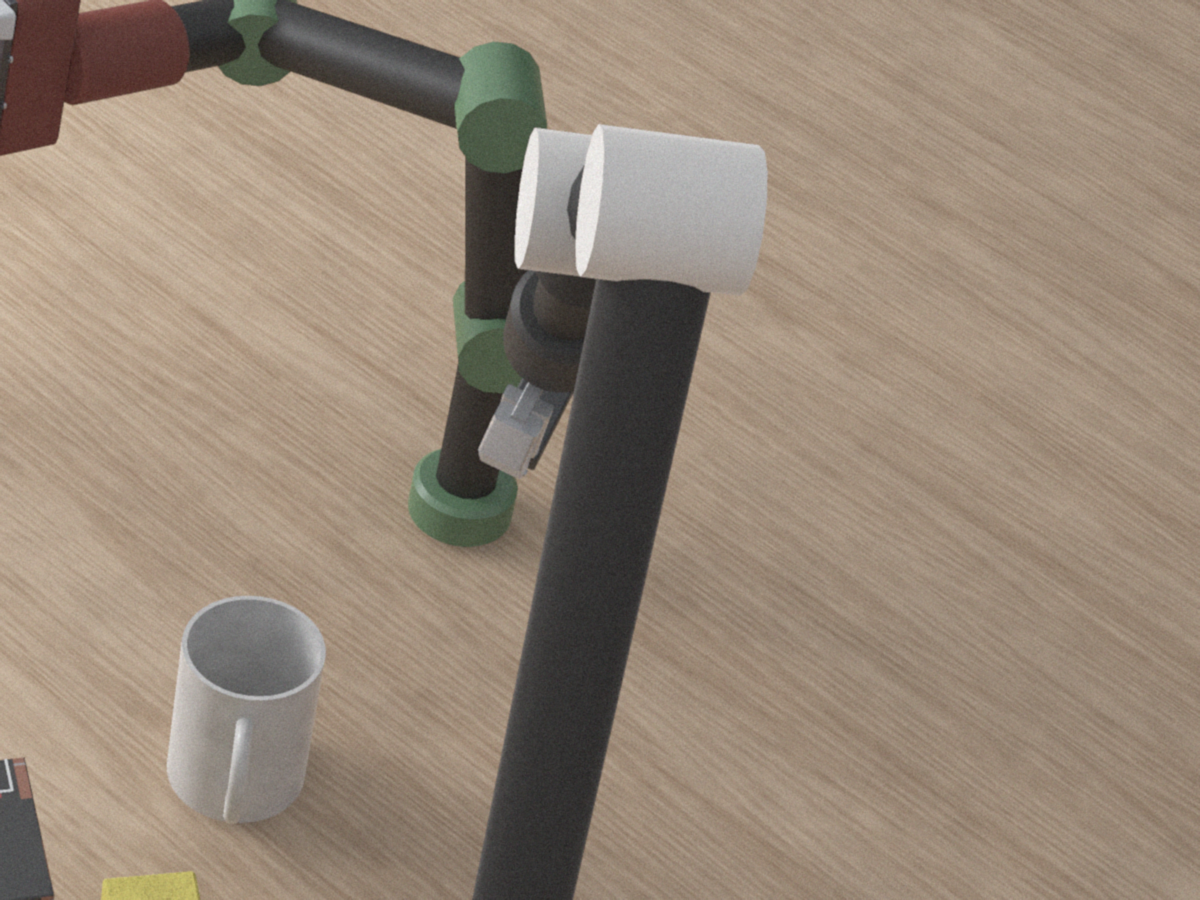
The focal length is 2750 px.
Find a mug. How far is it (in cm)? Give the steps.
Pixel: (237, 733)
Edge pixels: (224, 820), (262, 597)
Span in the image = √((262 − 224)² + (820 − 597)²) = 226 px
Actual span ≈ 14.1 cm
Distance from the camera = focal length × actual span / span in the image = 2750 × 14.1 / 226 = 171.6 cm
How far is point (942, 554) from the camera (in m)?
2.021
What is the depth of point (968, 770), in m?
1.862
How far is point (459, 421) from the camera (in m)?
1.878
